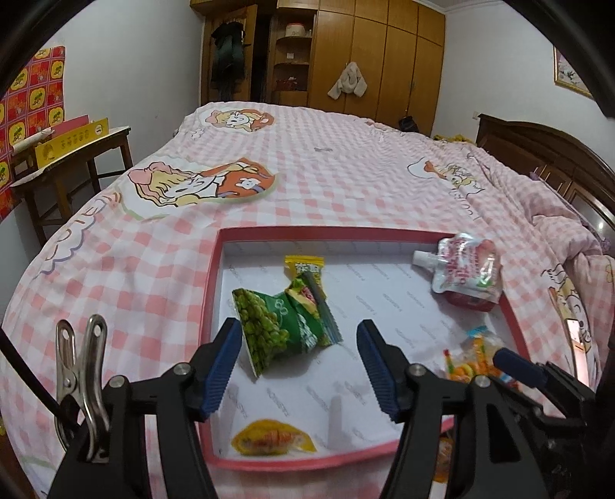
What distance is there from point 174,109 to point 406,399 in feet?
9.453

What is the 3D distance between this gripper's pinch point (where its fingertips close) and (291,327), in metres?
0.011

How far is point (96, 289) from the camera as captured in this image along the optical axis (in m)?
0.158

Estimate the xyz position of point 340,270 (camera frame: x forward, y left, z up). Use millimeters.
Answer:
(214, -39, -7)

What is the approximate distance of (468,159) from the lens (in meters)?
0.881

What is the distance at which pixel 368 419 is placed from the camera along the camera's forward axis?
12.9 centimetres

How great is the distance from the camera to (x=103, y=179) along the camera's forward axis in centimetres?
109.7

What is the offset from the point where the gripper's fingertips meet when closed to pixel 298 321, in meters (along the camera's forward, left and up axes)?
(0.013, -0.001, -0.003)

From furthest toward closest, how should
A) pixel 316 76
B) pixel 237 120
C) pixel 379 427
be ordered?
1. pixel 316 76
2. pixel 237 120
3. pixel 379 427

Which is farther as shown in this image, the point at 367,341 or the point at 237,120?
the point at 237,120

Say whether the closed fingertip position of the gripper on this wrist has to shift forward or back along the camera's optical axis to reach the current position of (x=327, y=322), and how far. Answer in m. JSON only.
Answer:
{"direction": "forward", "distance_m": 0.033}

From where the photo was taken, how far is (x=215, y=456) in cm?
10.0

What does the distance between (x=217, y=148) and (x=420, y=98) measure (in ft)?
9.264

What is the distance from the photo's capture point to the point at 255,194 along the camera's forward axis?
30.4 centimetres

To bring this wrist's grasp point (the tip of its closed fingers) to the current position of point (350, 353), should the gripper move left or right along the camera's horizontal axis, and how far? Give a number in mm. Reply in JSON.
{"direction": "right", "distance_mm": 39}

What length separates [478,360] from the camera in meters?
0.138

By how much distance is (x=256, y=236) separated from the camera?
200mm

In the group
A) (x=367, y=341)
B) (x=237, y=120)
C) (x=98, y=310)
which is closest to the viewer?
(x=367, y=341)

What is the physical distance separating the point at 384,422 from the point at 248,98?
3.046m

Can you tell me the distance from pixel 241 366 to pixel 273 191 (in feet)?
0.826

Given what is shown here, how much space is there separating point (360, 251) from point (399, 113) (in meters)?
2.916

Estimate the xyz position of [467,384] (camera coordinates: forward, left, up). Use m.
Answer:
(0.060, -0.061, -0.044)

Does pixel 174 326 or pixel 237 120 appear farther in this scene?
pixel 237 120

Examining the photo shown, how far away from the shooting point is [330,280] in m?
0.205

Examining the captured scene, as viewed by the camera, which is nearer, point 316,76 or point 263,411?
point 263,411

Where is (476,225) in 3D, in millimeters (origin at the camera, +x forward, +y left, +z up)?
(375, -366, 76)

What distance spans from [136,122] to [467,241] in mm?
2205
